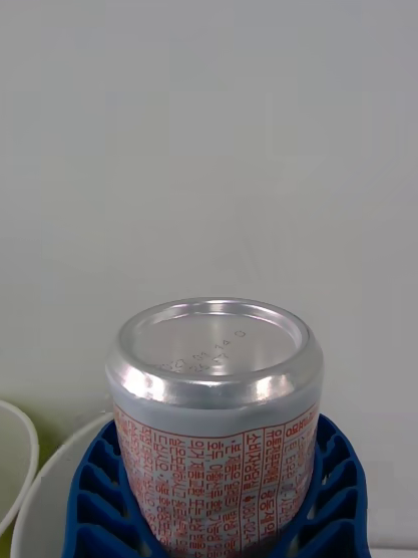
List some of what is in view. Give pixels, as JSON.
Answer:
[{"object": "can", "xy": [217, 425]}]

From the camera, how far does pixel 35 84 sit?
0.258 metres

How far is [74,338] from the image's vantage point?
14.08 inches

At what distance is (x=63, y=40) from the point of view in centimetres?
24.5

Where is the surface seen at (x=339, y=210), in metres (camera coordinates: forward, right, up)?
(0.281, 0.093, 0.049)

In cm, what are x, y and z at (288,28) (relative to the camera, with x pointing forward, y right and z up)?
(23.4, 4.7, 14.8)

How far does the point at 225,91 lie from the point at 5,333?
28.2 cm

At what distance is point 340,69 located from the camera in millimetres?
241

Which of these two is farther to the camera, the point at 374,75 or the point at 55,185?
the point at 55,185

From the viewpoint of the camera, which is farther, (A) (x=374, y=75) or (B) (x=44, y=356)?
(B) (x=44, y=356)

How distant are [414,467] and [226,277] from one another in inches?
11.70

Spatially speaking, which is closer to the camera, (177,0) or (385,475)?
(177,0)

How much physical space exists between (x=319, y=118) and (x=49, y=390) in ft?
1.131

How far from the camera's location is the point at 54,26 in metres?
0.242

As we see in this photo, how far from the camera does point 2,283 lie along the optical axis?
335 mm

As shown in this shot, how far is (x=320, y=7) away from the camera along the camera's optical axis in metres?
0.229

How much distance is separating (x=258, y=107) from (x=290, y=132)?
27 mm

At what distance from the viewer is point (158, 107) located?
0.852ft
